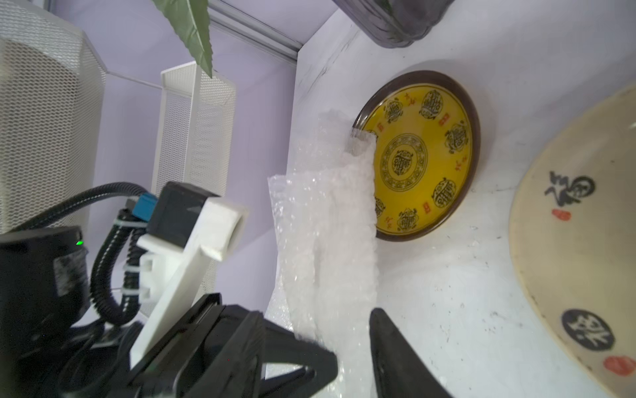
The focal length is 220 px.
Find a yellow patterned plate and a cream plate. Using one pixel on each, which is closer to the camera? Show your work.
Yellow patterned plate: pixel (418, 115), depth ≈ 23.3 cm
Cream plate: pixel (573, 216), depth ≈ 13.0 cm
Comparison: 13.0 < 23.3
Answer: cream plate
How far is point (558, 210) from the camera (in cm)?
13.5
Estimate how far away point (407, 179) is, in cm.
23.5
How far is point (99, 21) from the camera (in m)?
0.379
